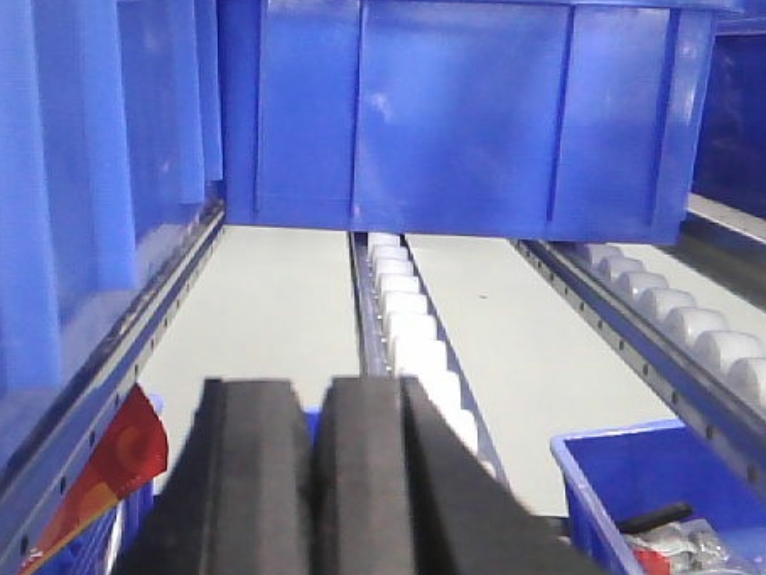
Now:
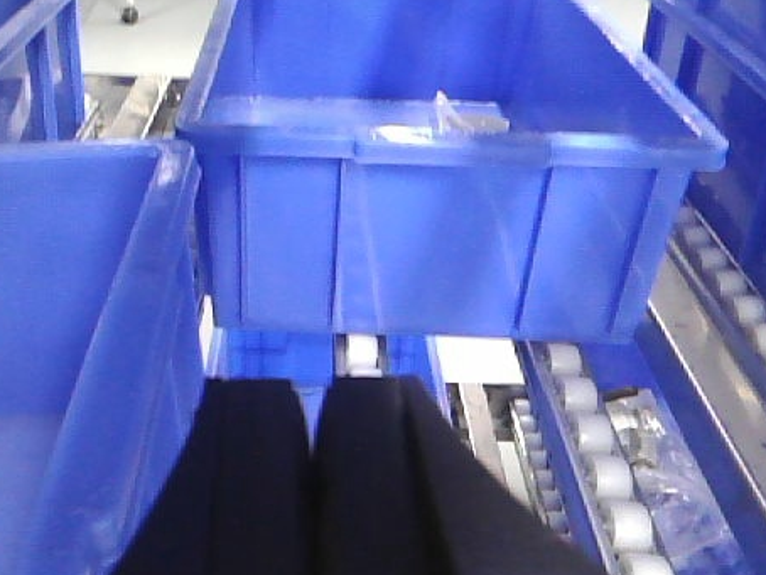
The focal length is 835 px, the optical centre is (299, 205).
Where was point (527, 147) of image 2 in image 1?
out of view
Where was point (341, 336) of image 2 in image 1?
[362, 228]
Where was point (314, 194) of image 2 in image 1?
[335, 51]
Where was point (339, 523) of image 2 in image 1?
on the gripper
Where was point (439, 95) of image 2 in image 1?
hidden
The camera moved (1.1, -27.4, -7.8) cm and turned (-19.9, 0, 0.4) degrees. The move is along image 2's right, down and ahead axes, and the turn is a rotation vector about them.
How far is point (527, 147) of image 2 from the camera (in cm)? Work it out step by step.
Same point in image 1: out of view, so can't triangulate
Depth ≈ 52.9 cm
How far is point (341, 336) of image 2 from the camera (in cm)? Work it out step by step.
Same point in image 1: (362, 228)
Lens distortion: small
Without the rotation = (362, 228) rotated by (19.9, 0, -0.4) degrees = (364, -72)
Disparity in y = -72 - 336 = -408 px
Pixels from centre = -72 - 205 = -277 px
Depth = (focal length · move down - pixels from centre · move ahead) / disparity = (835 · (-27.4) - (-277) · (-7.8)) / (-408) = (-22879 - 2160.6) / (-408) = -25039.6 / (-408) = 61.4 cm
